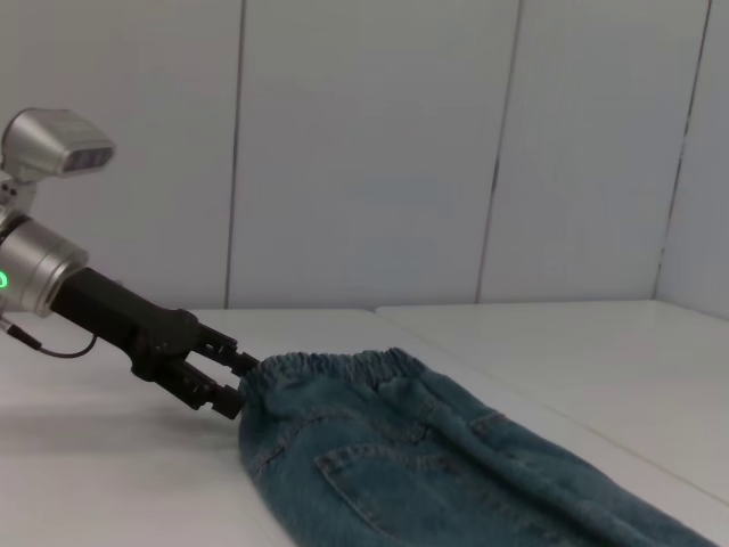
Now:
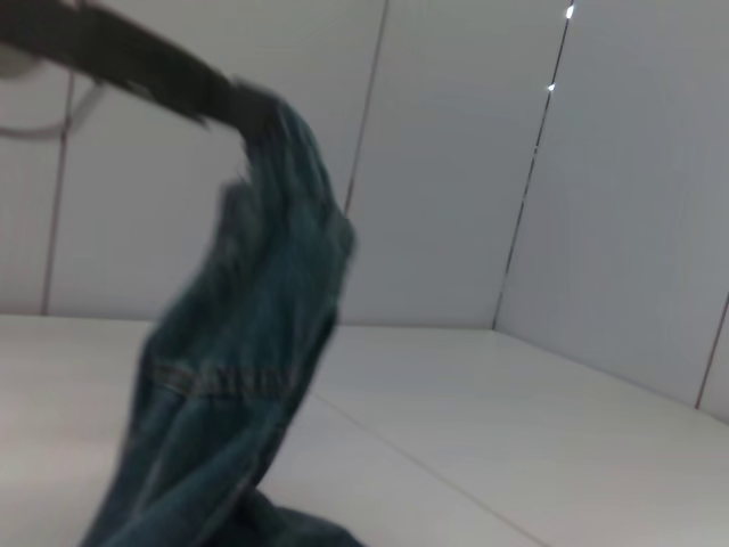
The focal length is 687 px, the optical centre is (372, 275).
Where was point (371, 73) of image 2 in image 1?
[512, 51]
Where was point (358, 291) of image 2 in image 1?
[510, 268]
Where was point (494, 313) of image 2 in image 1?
[655, 281]
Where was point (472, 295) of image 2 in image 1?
[629, 264]
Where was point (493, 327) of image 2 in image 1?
[654, 296]
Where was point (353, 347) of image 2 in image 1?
[511, 323]
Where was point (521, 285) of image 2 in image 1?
[682, 250]
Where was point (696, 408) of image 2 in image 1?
out of view
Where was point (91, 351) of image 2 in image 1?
[277, 338]
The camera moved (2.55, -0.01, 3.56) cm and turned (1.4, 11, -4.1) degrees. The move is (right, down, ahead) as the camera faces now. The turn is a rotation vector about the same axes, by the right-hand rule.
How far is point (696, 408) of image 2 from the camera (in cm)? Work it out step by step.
In image 1: out of view, so can't triangulate
Estimated depth ≈ 94.7 cm
